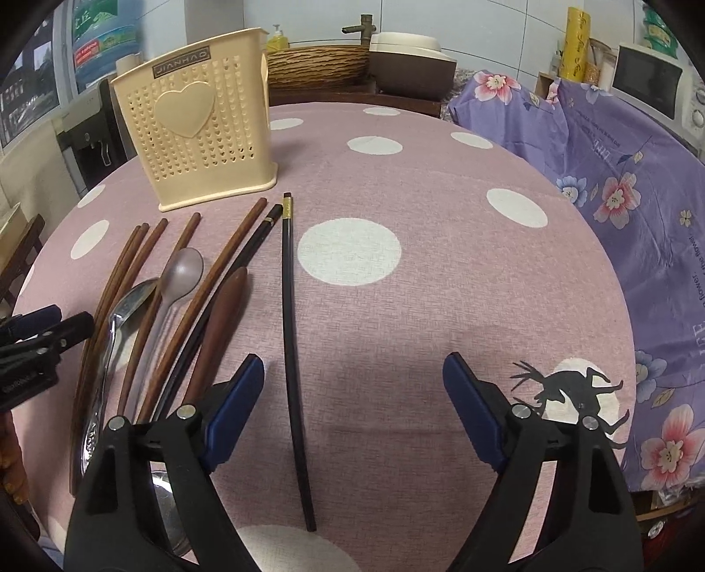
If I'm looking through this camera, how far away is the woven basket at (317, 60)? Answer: 55.1 cm
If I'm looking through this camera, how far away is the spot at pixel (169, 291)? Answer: 15.2 cm
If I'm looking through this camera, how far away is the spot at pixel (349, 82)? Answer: 65.8 cm
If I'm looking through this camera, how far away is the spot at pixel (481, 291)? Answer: 16.4 cm
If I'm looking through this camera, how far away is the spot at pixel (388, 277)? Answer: 17.0 cm
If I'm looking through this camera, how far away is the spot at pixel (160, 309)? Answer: 15.0 cm
